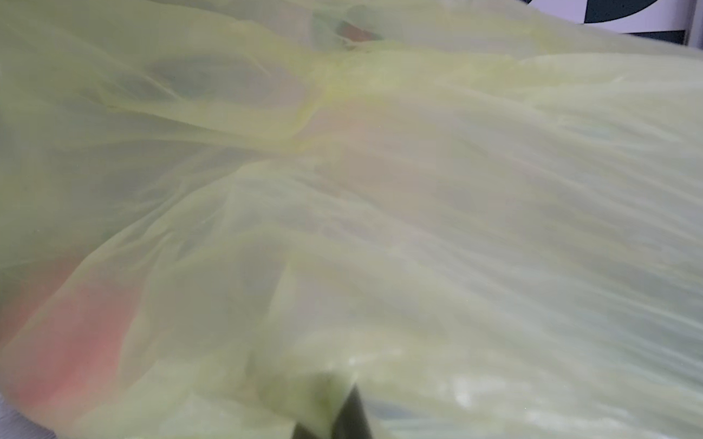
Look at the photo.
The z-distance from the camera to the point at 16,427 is 19.9 centimetres.
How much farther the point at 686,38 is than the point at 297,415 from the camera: 51.2 centimetres.
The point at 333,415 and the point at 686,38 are 79.4 centimetres apart.
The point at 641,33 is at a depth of 62.1 centimetres.
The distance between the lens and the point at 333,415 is 7.7 centimetres.
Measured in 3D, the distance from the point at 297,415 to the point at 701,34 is 79.0 centimetres.
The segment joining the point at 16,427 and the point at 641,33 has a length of 88.4 centimetres.
